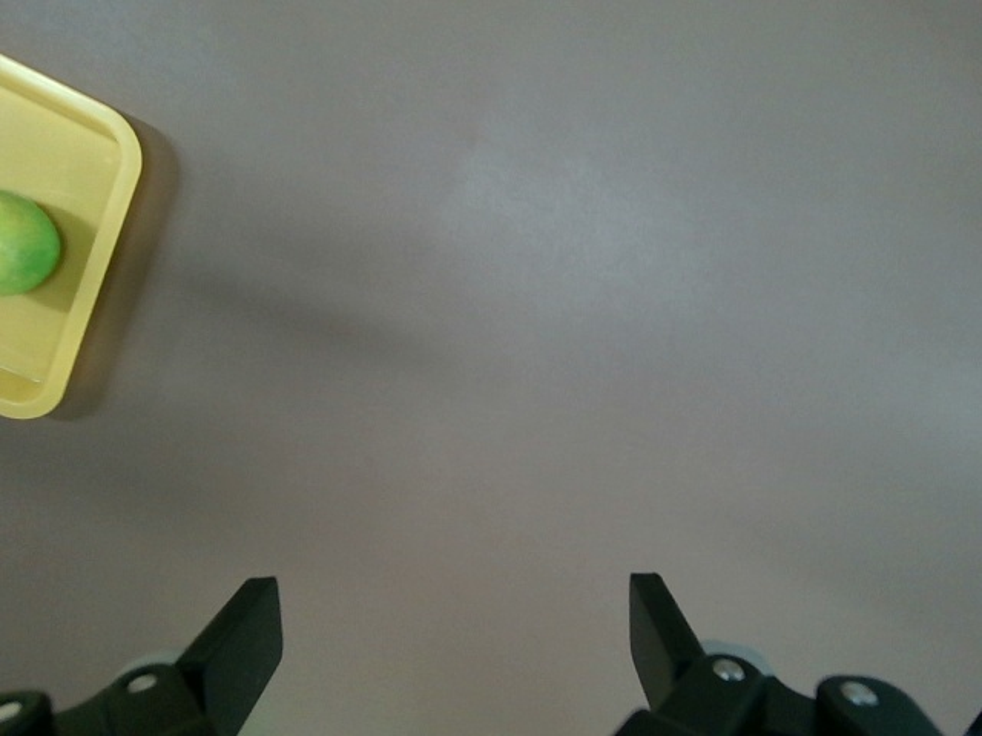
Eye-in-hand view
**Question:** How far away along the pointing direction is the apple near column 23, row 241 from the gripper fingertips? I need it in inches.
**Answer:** 10.8 inches

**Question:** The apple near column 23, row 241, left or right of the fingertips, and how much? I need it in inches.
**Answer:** Left 12.7 inches

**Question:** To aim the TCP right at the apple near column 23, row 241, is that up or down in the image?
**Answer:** Up

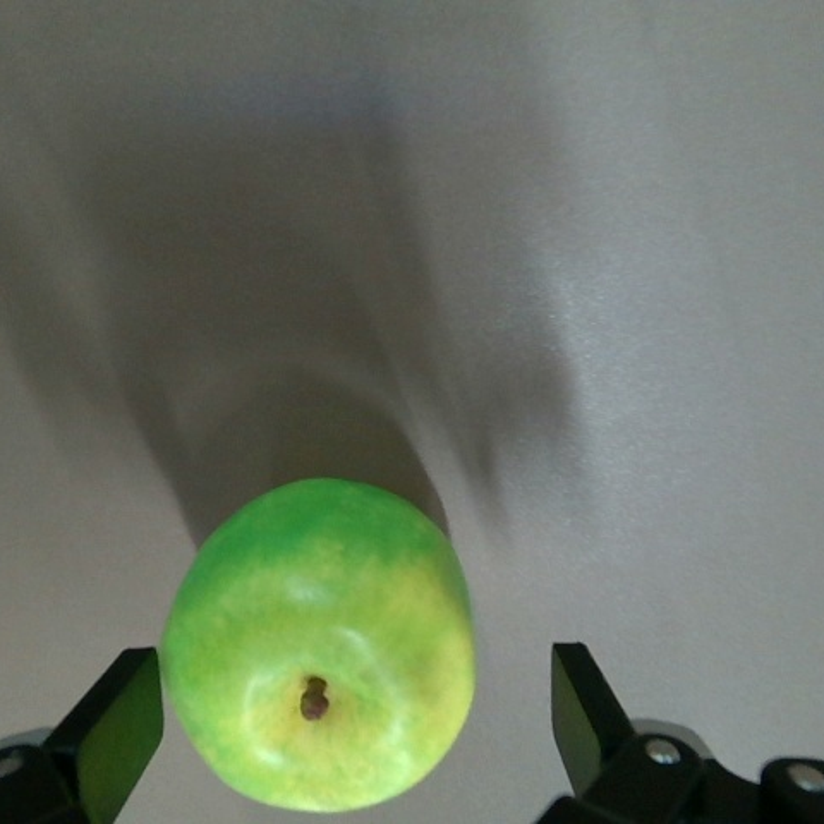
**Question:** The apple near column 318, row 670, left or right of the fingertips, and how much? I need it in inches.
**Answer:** Left 0.3 inches

